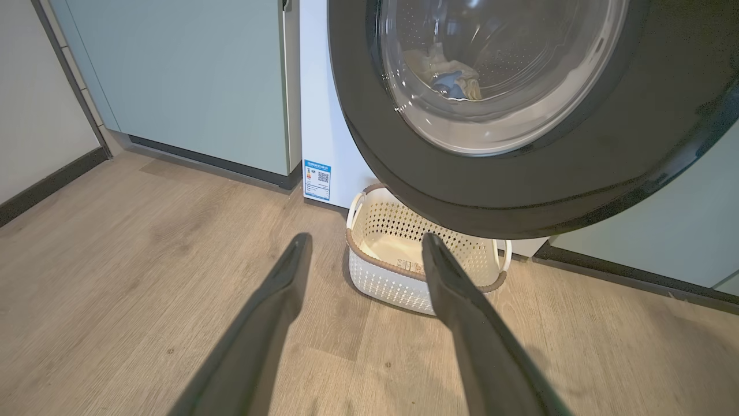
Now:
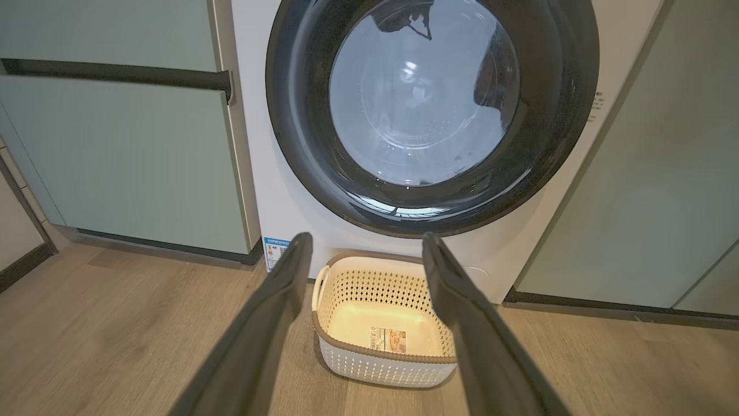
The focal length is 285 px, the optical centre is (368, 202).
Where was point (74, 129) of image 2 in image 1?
[132, 30]
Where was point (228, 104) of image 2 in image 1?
[284, 10]
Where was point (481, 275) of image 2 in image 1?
hidden
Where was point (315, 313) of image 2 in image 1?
[349, 230]
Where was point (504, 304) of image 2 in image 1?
[534, 259]
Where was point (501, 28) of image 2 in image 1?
out of view
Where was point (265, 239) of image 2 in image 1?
[306, 162]
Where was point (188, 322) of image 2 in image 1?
[229, 230]
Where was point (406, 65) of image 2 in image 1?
out of view
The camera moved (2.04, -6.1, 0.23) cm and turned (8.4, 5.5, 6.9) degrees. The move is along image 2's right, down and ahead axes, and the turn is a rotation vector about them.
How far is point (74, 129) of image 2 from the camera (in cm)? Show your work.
In image 1: (132, 30)
Lens distortion: too large to triangulate
Depth ≈ 54.9 cm
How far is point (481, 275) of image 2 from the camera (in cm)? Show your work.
In image 1: hidden, so can't triangulate
Depth ≈ 65.4 cm
